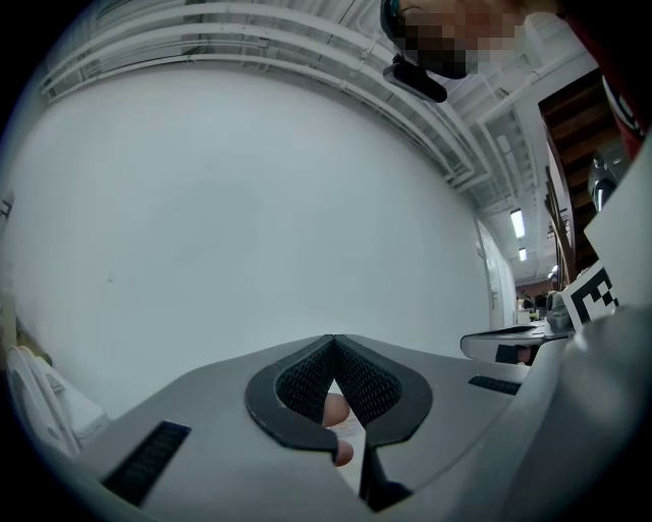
The photo places the point at x=203, y=213 at a depth of 36 centimetres.
The photo places the point at x=265, y=135 at a depth of 51 centimetres.
The photo places the point at x=357, y=358 at a depth of 8 centimetres.
The photo places the point at x=360, y=201 at a depth of 62 centimetres.
The photo places the point at x=445, y=135 at a depth of 90 centimetres.
The photo places the point at x=249, y=328 at a depth of 35 centimetres.
From the viewpoint of this photo, the point at x=226, y=163 is 42 centimetres away.
